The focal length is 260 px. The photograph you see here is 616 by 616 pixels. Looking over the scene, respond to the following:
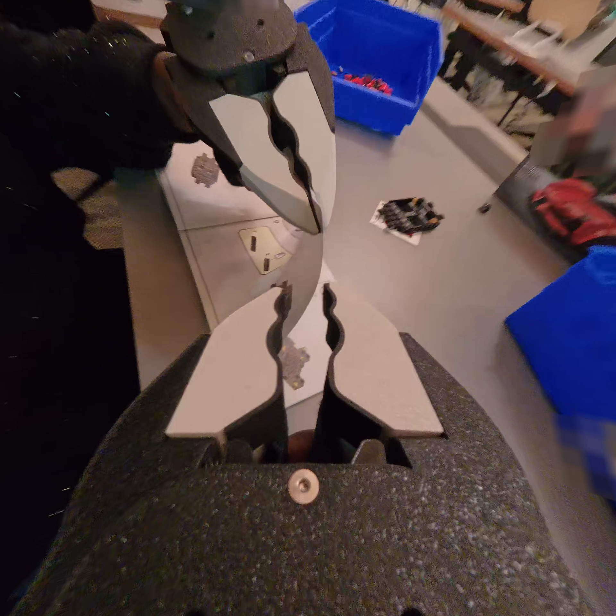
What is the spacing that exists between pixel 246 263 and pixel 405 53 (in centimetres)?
62.7

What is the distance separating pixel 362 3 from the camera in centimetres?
50.2

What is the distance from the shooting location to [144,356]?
0.189 meters

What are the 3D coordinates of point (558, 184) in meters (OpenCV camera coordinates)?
(0.345, -0.170, 0.356)

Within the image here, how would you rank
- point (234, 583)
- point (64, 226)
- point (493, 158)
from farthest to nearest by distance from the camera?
point (493, 158) → point (64, 226) → point (234, 583)

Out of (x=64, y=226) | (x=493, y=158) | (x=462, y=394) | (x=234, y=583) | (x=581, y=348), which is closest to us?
(x=234, y=583)

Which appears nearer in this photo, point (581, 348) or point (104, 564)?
point (104, 564)

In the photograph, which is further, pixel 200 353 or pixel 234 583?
pixel 200 353

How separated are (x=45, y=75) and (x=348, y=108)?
1.216 ft

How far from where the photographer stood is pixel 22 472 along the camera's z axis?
6.87 inches

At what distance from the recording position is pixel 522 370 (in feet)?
0.845

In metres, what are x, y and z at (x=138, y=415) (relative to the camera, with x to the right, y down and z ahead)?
(-0.044, 0.028, 0.067)

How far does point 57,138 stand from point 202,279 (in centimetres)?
19.9

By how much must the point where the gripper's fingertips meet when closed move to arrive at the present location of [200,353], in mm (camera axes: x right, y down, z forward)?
(-35, 25, -58)

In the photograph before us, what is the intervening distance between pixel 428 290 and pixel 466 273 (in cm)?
6.9

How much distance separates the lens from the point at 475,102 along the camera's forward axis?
2.238 meters

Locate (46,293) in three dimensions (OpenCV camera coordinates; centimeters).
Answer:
(-20.3, -1.1, 20.1)

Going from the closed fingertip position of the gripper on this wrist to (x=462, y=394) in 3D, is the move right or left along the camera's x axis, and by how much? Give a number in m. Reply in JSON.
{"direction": "right", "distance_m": 0.044}

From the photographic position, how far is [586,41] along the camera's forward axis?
2.835 m

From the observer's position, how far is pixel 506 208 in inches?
16.41

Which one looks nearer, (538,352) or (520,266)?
(538,352)

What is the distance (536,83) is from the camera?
1.375m

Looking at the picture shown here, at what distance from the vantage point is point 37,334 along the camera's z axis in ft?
0.614

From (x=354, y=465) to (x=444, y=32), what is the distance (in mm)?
5684

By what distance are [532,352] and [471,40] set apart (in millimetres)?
2273

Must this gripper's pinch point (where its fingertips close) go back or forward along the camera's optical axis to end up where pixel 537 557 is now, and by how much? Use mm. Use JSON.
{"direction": "back", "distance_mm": 100}

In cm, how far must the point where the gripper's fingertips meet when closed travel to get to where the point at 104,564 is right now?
11.9
